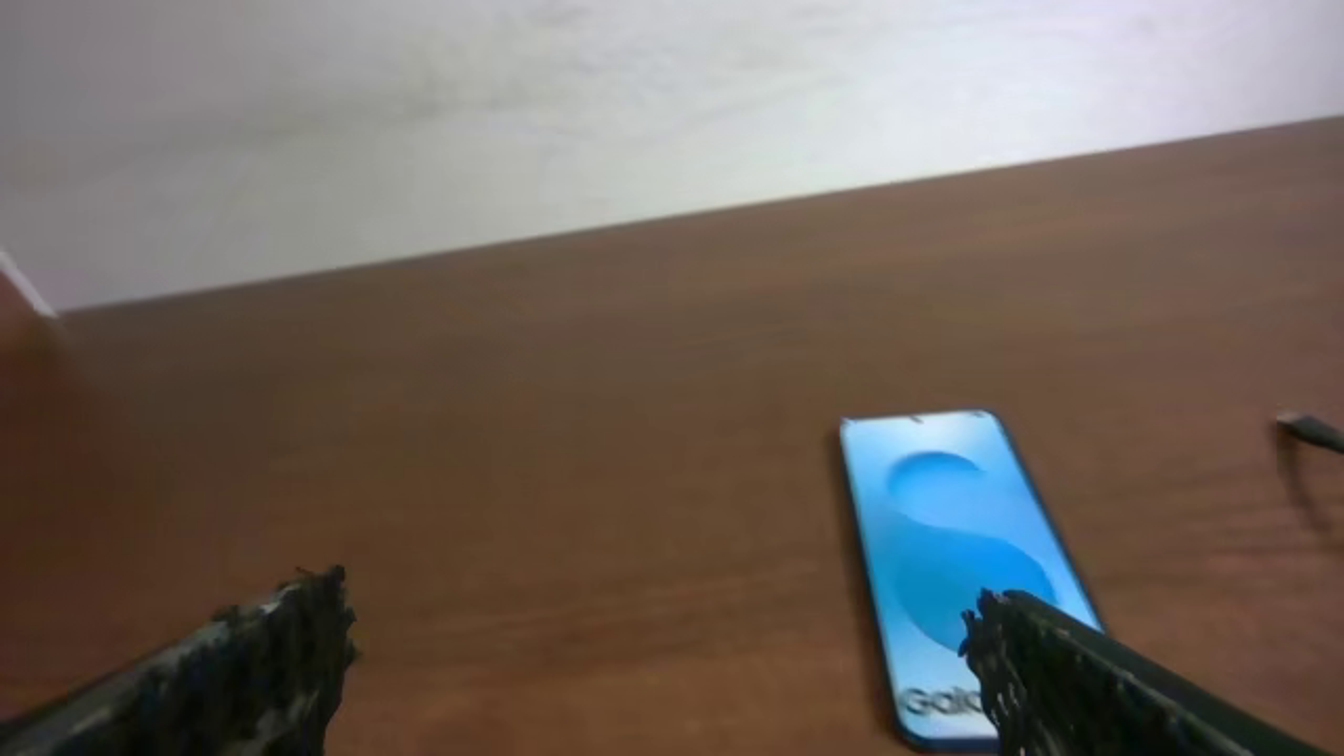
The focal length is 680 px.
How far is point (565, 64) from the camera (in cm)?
52.2
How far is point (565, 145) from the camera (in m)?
0.559
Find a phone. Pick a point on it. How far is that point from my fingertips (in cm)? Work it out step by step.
Where the fingertips would meet: pixel (666, 620), depth ≈ 9.5 cm
Phone: pixel (958, 538), depth ≈ 27.5 cm
Forward = object depth − fingertip depth = 27.5 − 9.5 = 18.0 cm
Right of the fingertips ≈ 11.6 cm
Down from the fingertips ≈ 3.1 cm
Straight-line distance = √(forward² + right² + down²) = √(18.0² + 11.6² + 3.1²) = 21.6 cm
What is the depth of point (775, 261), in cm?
50.0
